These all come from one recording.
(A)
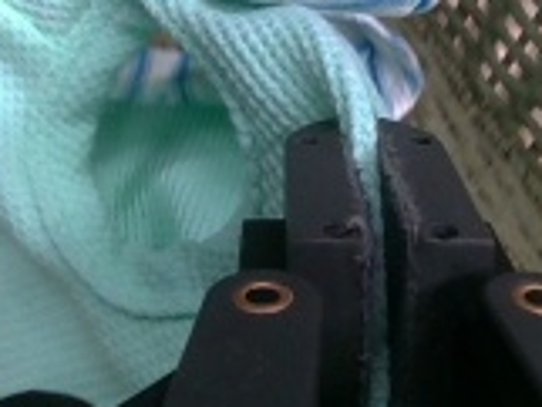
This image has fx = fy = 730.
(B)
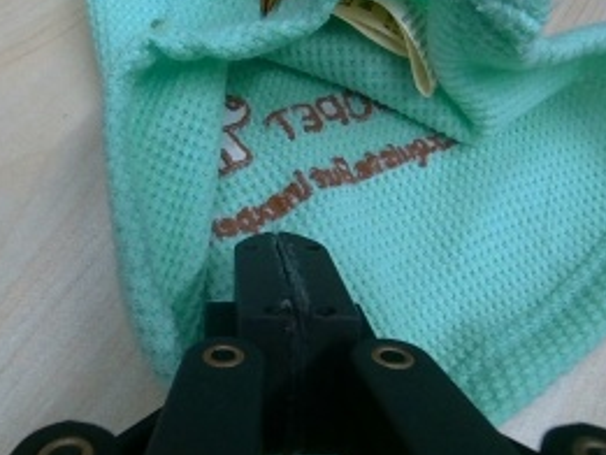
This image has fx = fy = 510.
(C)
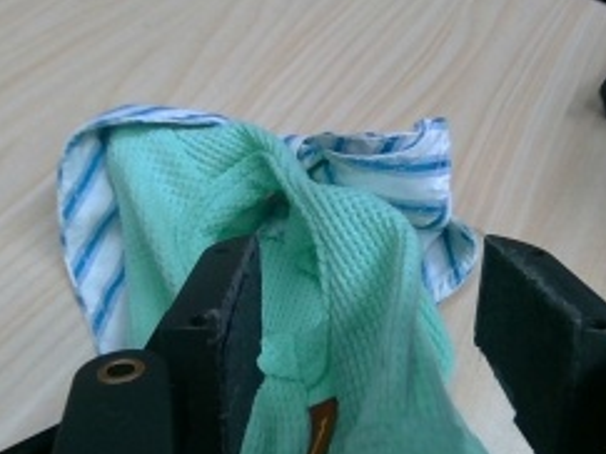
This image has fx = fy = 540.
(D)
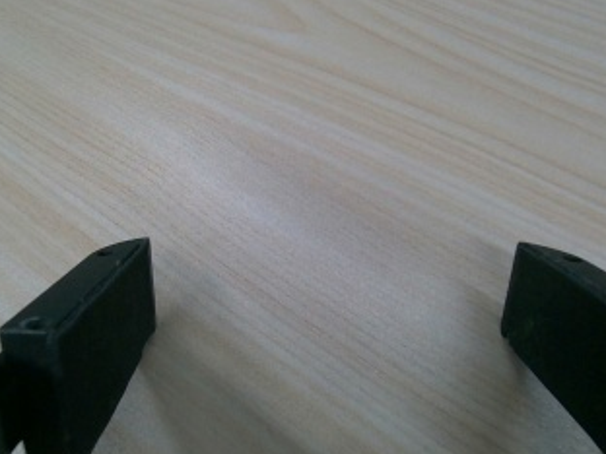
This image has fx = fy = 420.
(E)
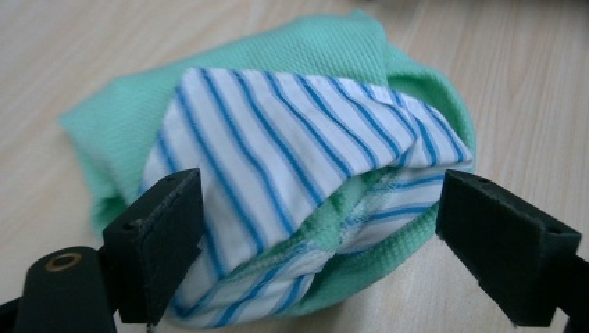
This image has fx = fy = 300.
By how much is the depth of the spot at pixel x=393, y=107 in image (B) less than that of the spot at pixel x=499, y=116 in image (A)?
10.2 cm
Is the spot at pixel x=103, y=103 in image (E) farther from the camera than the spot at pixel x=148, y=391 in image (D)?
Yes
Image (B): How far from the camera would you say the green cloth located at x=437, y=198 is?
11.1 cm
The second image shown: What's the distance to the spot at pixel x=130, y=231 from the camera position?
9.0 cm
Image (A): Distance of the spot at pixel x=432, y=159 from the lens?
9.8 cm
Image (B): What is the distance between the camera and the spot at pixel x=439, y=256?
10.5 cm
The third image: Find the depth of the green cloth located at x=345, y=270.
13.7 cm
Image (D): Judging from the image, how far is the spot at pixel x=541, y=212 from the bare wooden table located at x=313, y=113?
7.2 cm
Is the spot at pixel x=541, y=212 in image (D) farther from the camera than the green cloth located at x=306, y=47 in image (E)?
No
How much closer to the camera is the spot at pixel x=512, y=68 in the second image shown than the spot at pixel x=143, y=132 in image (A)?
5.0 cm
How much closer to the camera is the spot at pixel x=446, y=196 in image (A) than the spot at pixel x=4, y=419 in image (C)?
6.7 cm
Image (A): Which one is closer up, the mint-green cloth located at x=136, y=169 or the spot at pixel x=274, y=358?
The spot at pixel x=274, y=358
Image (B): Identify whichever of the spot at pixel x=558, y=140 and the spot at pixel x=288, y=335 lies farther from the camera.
The spot at pixel x=558, y=140
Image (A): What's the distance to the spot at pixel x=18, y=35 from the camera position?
13.8 cm
